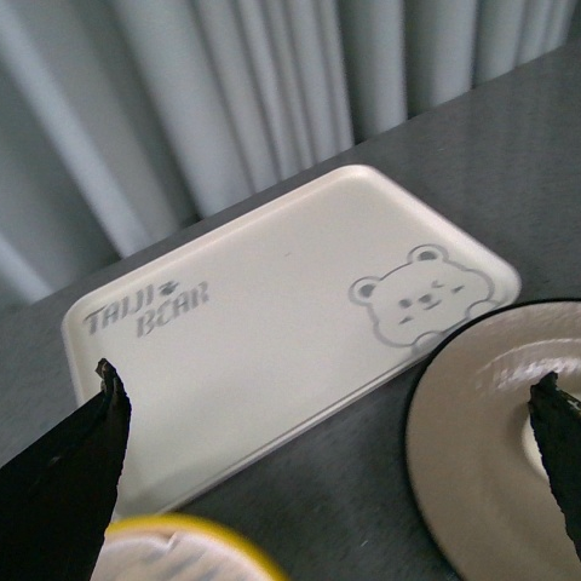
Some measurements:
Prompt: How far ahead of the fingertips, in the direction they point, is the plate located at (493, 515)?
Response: Along the gripper's pointing direction, the plate located at (493, 515) lies ahead of the fingertips by 9.9 cm.

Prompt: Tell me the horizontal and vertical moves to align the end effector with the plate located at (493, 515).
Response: In the plane normal to the approach direction, the tool must move to align with the plate located at (493, 515) by 11.4 cm to the right and 17.8 cm down.

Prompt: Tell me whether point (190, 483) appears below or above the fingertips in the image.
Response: In the image, point (190, 483) is below the fingertips.

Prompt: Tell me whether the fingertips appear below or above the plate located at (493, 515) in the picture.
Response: In the picture, the fingertips are above the plate located at (493, 515).

